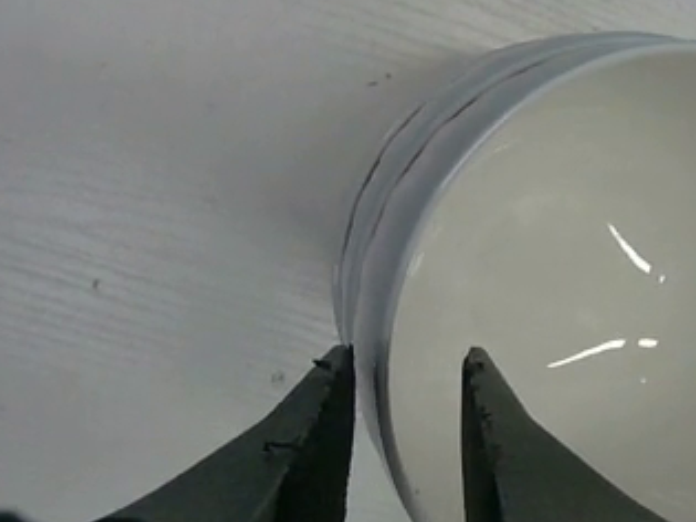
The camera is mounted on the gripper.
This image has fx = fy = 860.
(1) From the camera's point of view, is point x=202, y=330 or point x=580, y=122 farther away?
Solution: point x=202, y=330
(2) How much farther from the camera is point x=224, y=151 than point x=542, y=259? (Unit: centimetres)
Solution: 5.1 centimetres
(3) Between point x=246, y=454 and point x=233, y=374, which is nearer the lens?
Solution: point x=246, y=454
